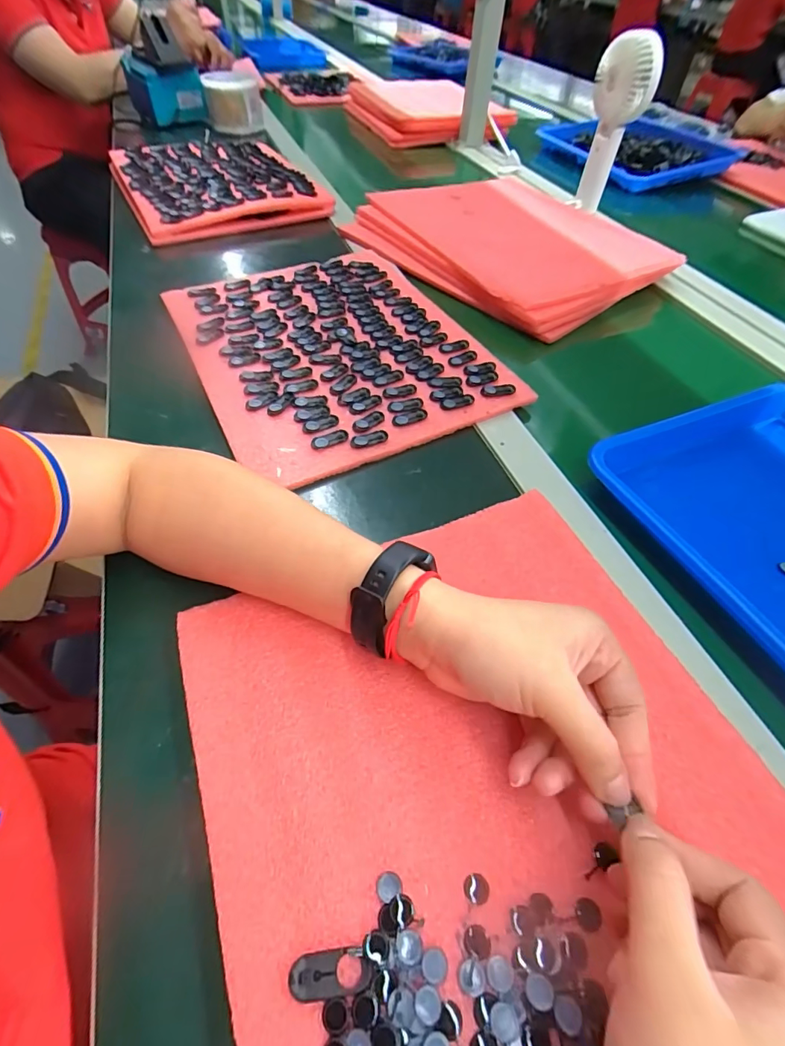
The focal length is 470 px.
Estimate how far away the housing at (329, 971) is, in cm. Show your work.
Edge pixels: (287, 982), (371, 966)
Real size ≈ 3.4 cm
Apparent size = √((371 - 287)² + (982 - 966)²) = 86 px
Distance = focal length × real size / apparent size = 470 × 3.4 / 86 = 18.6 cm
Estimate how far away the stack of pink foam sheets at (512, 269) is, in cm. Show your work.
Edge pixels: (343, 230), (682, 263)
Real size ≈ 44.9 cm
Apparent size = √((682 - 343)² + (263 - 230)²) = 341 px
Distance = focal length × real size / apparent size = 470 × 44.9 / 341 = 61.9 cm
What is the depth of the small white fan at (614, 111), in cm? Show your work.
Edge pixels: (645, 29), (584, 209)
Real size ≈ 27.4 cm
Apparent size = √((645 - 584)² + (209 - 29)²) = 190 px
Distance = focal length × real size / apparent size = 470 × 27.4 / 190 = 67.8 cm
